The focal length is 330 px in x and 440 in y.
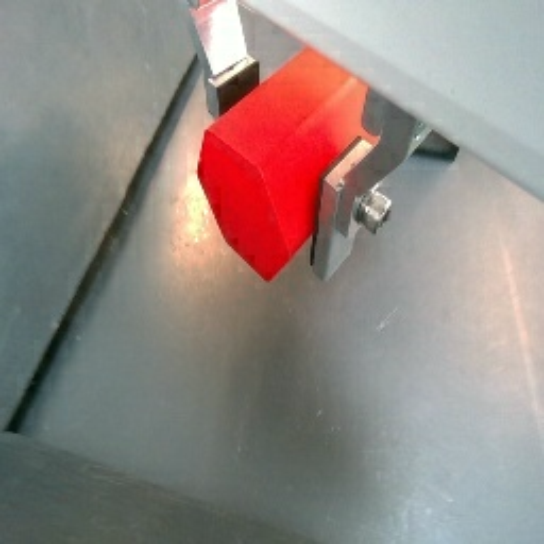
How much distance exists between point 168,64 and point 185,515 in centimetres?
25.7

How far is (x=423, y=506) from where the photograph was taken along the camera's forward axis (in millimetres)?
144

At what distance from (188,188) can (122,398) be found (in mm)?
119

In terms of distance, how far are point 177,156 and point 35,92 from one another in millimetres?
93

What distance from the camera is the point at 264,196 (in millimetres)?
122

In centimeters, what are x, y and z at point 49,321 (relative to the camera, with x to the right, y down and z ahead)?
(-11.6, 2.0, 17.6)

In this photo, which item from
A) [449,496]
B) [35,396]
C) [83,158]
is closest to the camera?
[449,496]

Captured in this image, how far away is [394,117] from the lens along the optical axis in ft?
0.319

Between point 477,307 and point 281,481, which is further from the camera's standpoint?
point 477,307

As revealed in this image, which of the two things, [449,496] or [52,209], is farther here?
[52,209]

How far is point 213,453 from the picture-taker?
0.513ft

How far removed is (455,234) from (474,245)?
12mm

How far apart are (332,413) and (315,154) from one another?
0.094 m

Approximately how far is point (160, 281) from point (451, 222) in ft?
0.626

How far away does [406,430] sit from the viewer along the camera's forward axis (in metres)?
0.159

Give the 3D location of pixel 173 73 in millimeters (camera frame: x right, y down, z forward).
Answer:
(-79, -127, 280)

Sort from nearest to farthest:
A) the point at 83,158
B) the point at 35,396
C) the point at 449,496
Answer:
1. the point at 449,496
2. the point at 35,396
3. the point at 83,158

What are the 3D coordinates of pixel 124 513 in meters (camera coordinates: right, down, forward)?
(-0.054, 0.070, 0.126)

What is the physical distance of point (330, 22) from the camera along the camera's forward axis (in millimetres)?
69

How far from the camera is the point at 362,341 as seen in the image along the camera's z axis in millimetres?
181

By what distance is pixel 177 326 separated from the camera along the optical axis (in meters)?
0.188

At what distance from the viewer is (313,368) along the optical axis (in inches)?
6.88

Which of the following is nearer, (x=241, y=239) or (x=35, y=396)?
(x=241, y=239)
